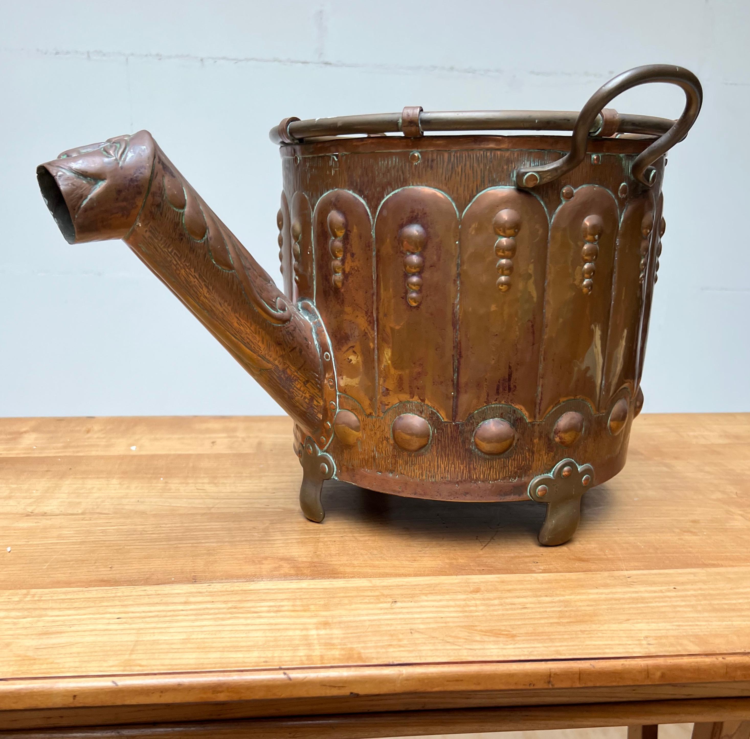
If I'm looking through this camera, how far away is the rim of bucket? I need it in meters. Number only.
0.83
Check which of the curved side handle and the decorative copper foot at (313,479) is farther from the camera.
decorative copper foot
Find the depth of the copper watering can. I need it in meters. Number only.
0.87
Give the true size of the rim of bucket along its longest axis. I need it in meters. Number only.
0.29
